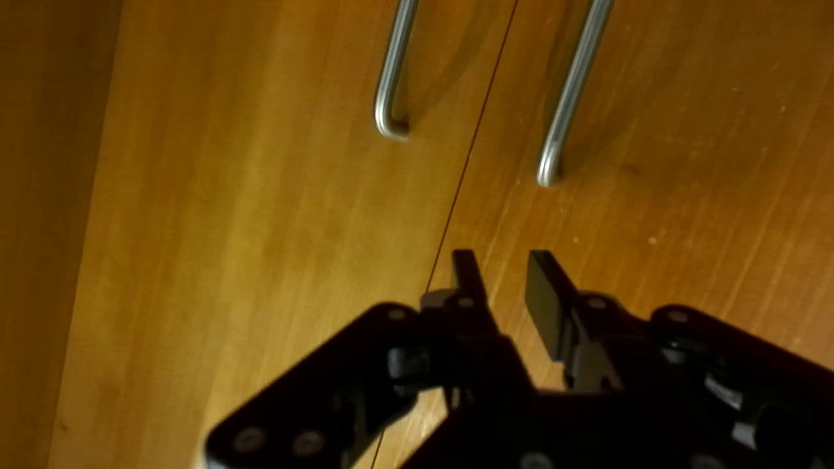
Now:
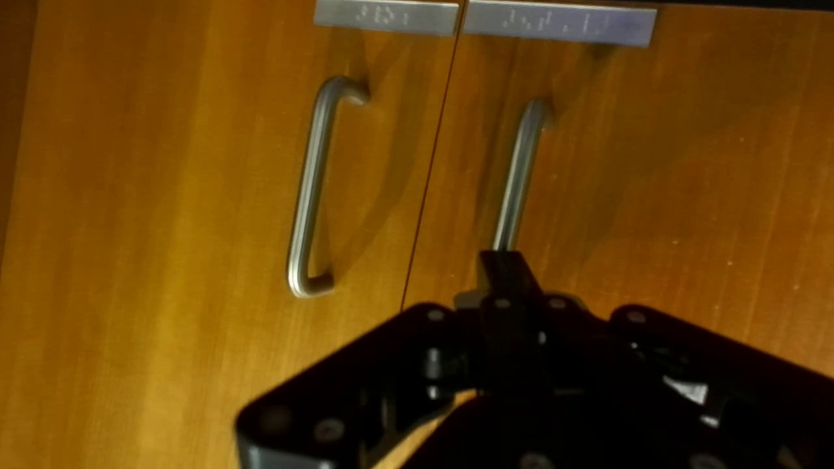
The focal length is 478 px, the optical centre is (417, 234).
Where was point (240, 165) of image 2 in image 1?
[330, 21]
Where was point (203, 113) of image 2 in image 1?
out of view
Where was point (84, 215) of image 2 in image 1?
[183, 70]
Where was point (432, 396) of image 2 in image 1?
on the gripper
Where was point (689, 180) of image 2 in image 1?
[758, 29]
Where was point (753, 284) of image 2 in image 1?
[803, 127]
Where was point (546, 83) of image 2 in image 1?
out of view
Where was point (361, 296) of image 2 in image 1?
[434, 141]
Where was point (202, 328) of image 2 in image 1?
[286, 172]
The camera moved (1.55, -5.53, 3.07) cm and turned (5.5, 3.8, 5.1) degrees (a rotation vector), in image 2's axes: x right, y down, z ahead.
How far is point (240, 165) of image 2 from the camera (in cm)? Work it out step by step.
In image 1: (330, 21)
Lens distortion: small
With the camera's turn undone = (330, 21) rotated by (-5.5, -3.8, -5.1) degrees = (284, 81)
Disparity in y = 81 - 165 = -84 px
Pixels from centre = 81 - 234 = -153 px
Depth = (focal length * move down - pixels from centre * move ahead) / disparity = (478 * (-5.53) - (-153) * 3.07) / (-84) = (-2643.34 - (-469.71)) / (-84) = -2173.63 / (-84) = 25.9 cm
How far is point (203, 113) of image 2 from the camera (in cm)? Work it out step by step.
In image 1: out of view, so can't triangulate
Depth by eye ~ 26.8 cm
